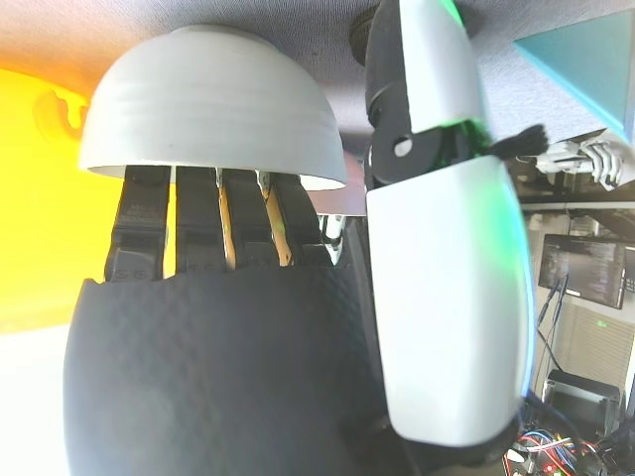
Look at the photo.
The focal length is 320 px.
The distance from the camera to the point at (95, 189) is nineteen centimetres.
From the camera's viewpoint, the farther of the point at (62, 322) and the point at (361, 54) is the point at (62, 322).
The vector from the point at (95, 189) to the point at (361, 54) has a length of seventeen centimetres.
